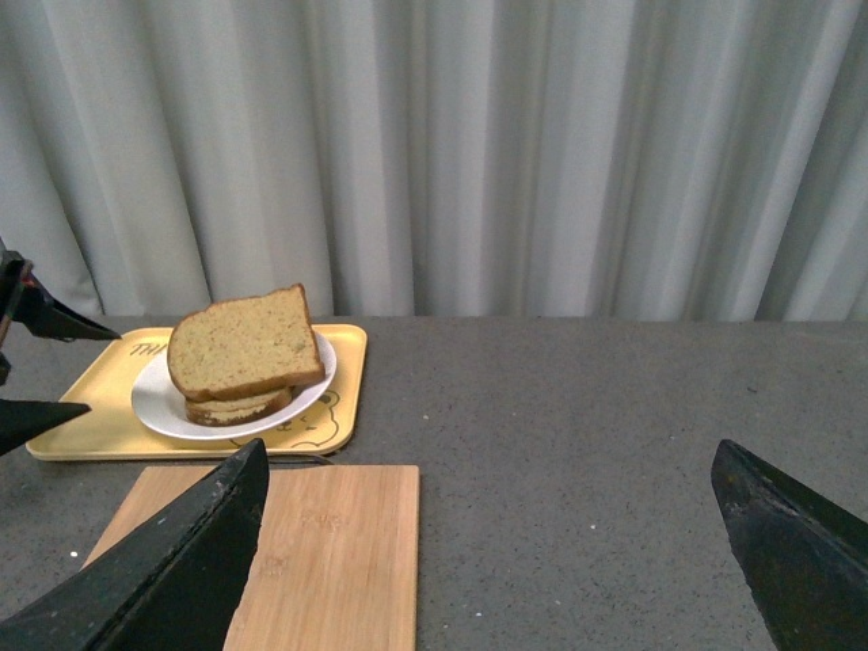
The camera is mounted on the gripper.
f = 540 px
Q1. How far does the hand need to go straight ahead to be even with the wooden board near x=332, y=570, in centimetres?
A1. 16.7

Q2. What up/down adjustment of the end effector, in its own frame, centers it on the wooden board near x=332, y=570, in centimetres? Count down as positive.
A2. 26.4

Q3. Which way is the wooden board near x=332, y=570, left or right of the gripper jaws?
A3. left

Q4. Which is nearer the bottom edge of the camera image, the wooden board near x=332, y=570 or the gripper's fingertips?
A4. the wooden board near x=332, y=570

